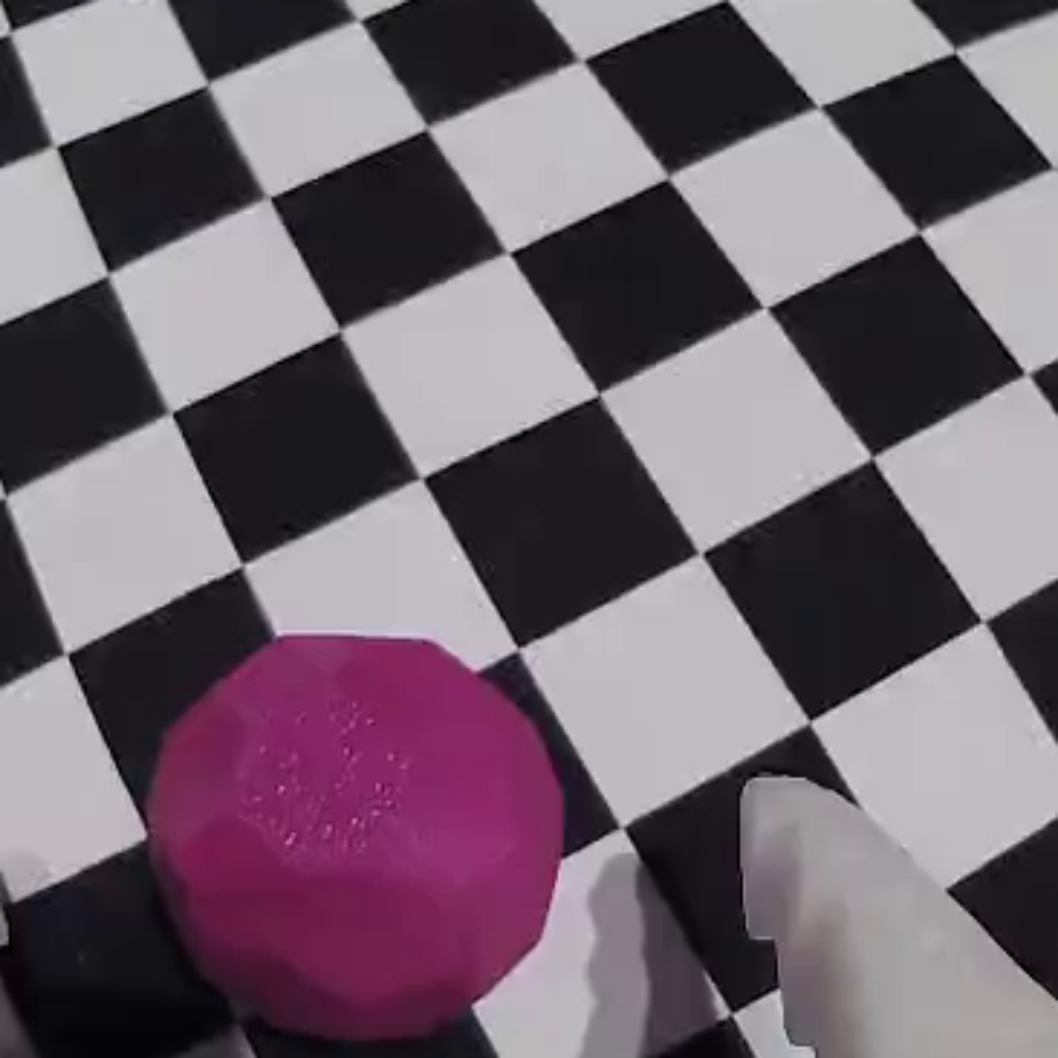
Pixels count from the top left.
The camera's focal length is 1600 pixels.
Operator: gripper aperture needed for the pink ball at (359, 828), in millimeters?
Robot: about 33 mm
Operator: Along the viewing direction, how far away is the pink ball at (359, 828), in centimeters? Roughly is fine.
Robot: about 11 cm
